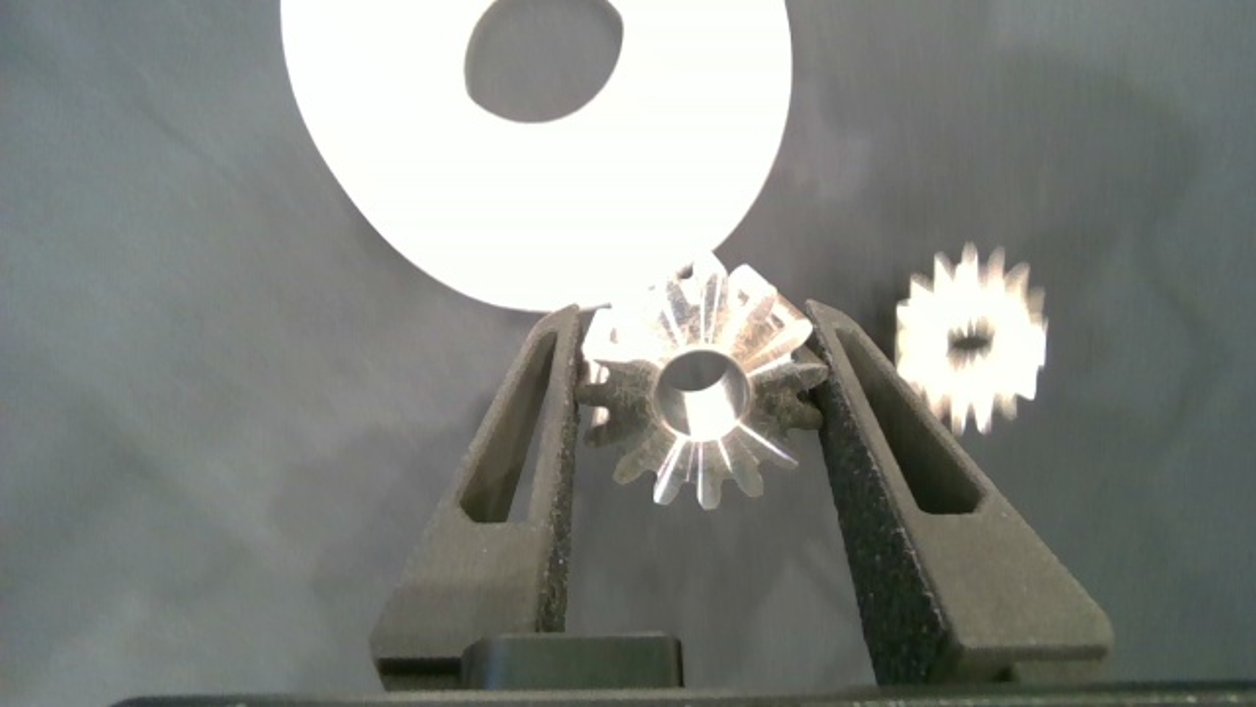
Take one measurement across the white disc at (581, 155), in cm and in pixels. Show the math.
Real size ≈ 12.8 cm
Edge pixels: (322, 155), (776, 155)
Size in the image = 776 - 322 = 454 px
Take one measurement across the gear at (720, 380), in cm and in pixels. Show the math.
Real size ≈ 4.0 cm
Edge pixels: (596, 445), (809, 334)
Size in the image = √((809 - 596)² + (445 - 334)²) = 240 px
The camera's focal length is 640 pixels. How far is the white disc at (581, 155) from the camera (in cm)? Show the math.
Distance from the camera = focal length × real size / size in the image = 640 × 12.8 / 454 = 18.0 cm
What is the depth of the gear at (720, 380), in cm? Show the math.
Distance from the camera = focal length × real size / size in the image = 640 × 4.0 / 240 = 10.7 cm
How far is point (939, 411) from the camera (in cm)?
17.4
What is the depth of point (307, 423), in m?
0.20
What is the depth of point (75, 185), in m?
0.19
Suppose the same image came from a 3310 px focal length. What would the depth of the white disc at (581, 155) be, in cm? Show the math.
Distance from the camera = focal length × real size / size in the image = 3310 × 12.8 / 454 = 93.3 cm
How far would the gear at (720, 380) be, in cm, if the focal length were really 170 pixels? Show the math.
Distance from the camera = focal length × real size / size in the image = 170 × 4.0 / 240 = 2.8 cm
